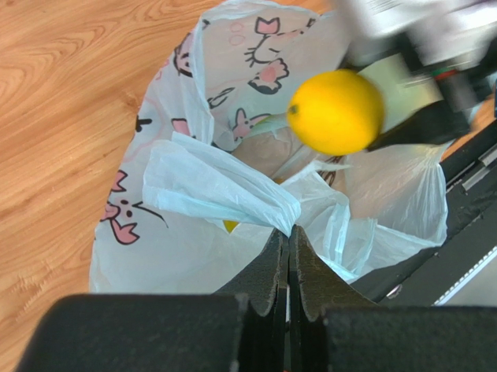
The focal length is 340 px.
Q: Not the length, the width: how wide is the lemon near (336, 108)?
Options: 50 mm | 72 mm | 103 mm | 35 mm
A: 72 mm
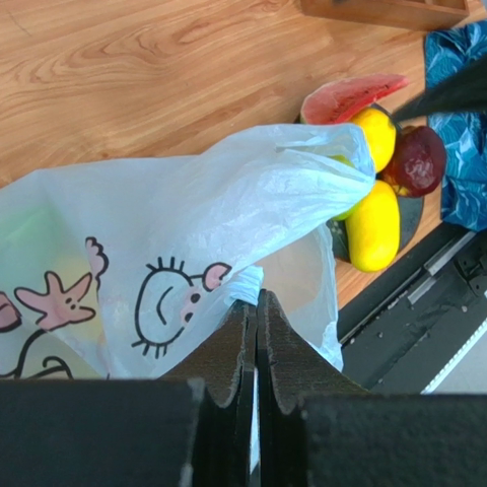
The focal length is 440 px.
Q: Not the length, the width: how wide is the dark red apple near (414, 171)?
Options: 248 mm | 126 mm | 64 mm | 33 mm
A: 64 mm
